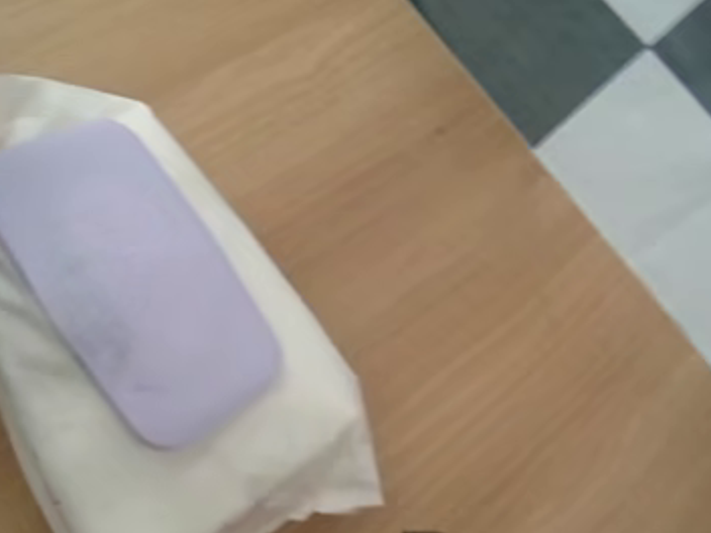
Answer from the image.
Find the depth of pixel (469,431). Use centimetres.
About 36.8 cm.
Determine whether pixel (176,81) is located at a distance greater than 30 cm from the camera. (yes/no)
Yes.
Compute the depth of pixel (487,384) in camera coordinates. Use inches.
About 15.1 in.
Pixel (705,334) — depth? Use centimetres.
About 43.9 cm.
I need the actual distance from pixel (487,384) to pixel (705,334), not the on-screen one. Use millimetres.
About 138 mm.
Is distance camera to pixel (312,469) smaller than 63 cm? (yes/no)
Yes.
